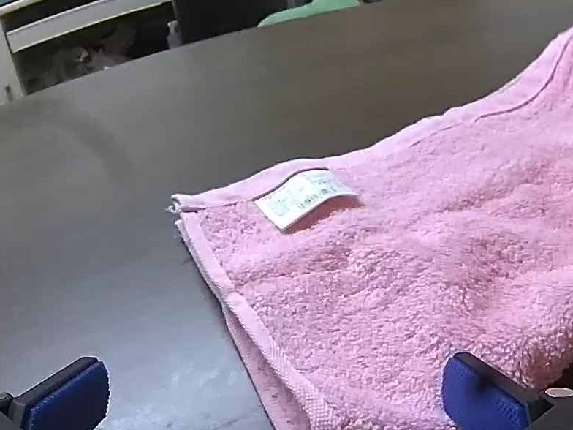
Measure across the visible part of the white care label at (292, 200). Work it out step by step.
Actual span ≈ 3.5 cm
Opposite edges: (264, 214), (338, 180)
Span in pixels = sqrt((338 - 264)^2 + (214 - 180)^2) = 81 px
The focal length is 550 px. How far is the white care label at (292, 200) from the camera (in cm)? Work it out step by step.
Depth = focal length * actual span / span in pixels = 550 * 3.5 / 81 = 23.8 cm
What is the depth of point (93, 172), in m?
0.334
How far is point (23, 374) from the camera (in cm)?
19.2
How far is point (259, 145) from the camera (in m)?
0.327
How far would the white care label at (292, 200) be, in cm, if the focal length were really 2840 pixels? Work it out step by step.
Depth = focal length * actual span / span in pixels = 2840 * 3.5 / 81 = 122.7 cm
